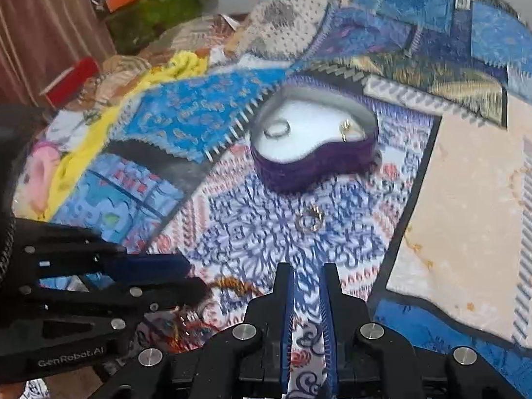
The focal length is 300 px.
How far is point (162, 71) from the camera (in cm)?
59.8
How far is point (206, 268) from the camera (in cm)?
19.2
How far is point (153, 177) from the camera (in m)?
0.249
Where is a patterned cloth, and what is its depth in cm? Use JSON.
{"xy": [189, 119], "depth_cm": 31.8}
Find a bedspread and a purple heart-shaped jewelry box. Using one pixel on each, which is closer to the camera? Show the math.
Bedspread: pixel (477, 234), depth ~ 19.3 cm
Purple heart-shaped jewelry box: pixel (336, 155), depth ~ 21.9 cm
Compare the depths: 19.3 < 21.9
Closer to the camera: bedspread
